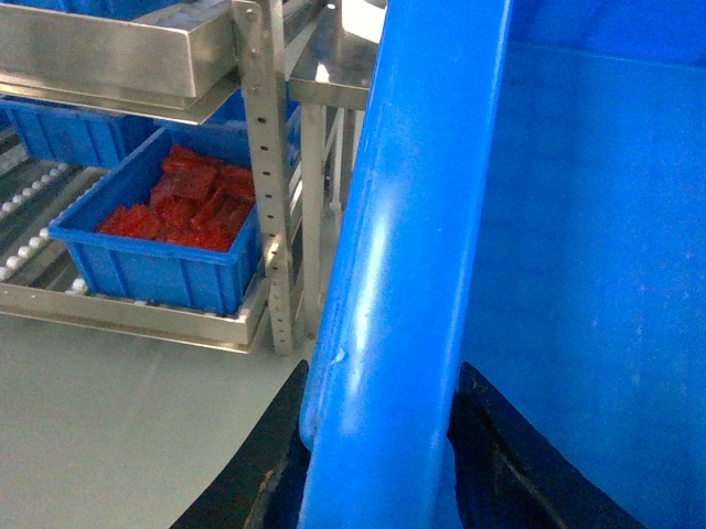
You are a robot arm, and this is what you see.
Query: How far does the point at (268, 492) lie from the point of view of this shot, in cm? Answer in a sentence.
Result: Looking through the camera, the point at (268, 492) is about 6.0 cm away.
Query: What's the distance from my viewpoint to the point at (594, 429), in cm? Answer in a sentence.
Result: From the viewpoint of this photo, the point at (594, 429) is 20.2 cm away.
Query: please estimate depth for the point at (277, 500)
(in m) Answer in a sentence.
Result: The point at (277, 500) is at a depth of 0.061 m.
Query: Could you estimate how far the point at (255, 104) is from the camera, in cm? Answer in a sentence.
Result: The range from the camera to the point at (255, 104) is 65.4 cm.
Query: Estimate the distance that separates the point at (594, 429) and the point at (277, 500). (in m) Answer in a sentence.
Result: Going straight from the point at (594, 429) to the point at (277, 500) covers 0.188 m.
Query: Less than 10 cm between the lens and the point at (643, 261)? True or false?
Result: False
